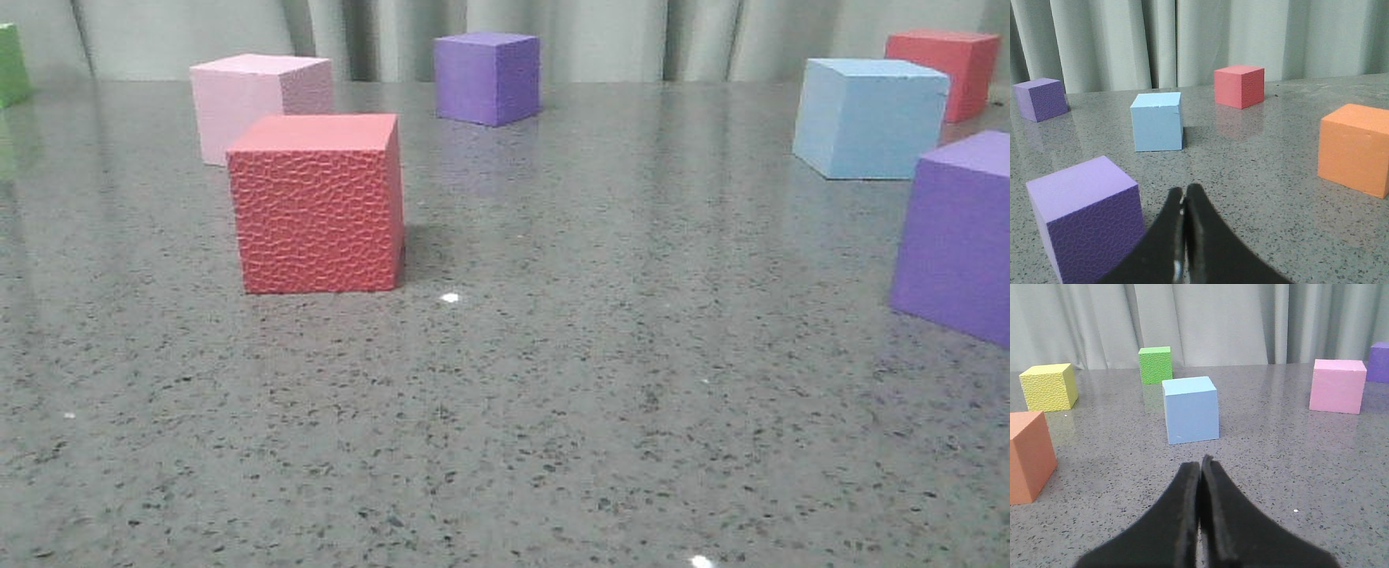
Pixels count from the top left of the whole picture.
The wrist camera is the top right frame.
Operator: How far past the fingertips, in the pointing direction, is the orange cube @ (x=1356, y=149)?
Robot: 6.2 in.
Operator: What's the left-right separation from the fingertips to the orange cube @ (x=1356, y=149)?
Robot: 5.9 in right.
